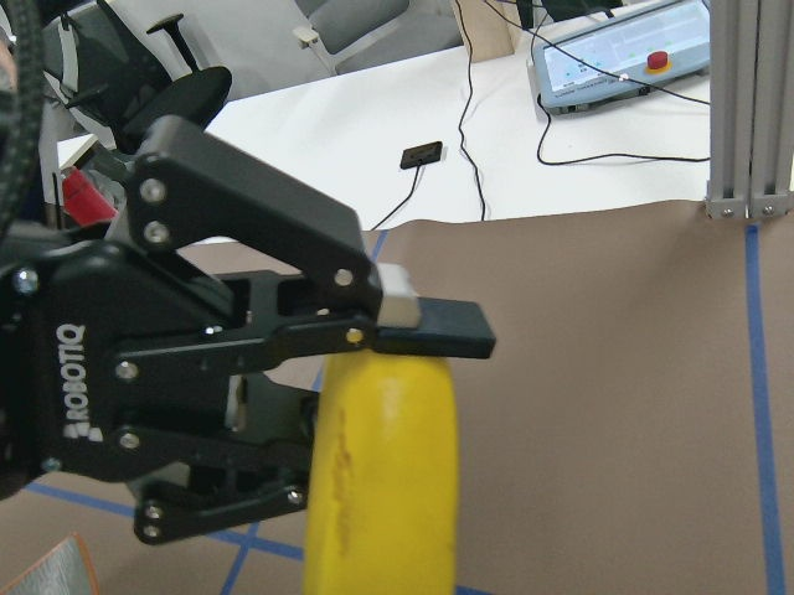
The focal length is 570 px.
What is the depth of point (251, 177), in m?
0.15
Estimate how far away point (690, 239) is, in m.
0.54
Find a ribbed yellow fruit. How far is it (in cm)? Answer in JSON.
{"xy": [385, 464], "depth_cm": 15.1}
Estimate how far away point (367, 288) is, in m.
0.16
